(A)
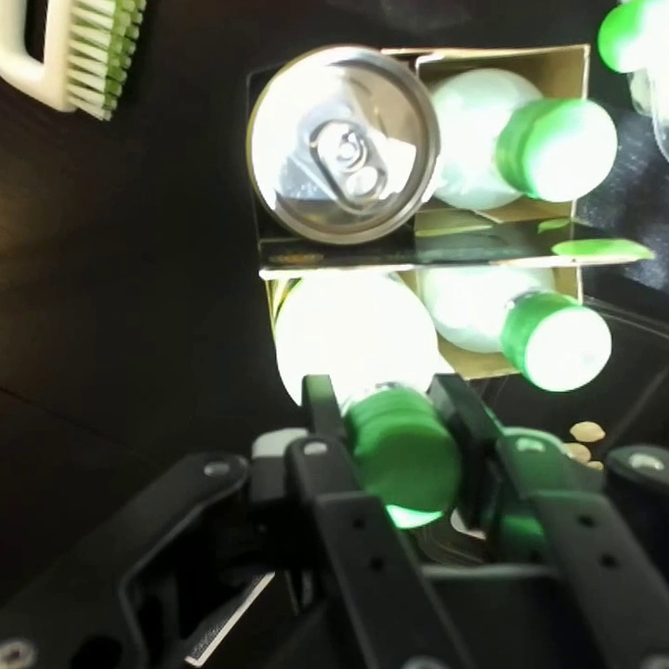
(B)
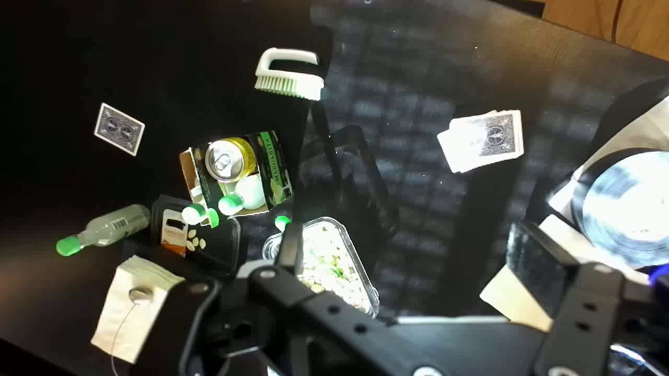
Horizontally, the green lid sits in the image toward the left.
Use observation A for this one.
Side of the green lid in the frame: right.
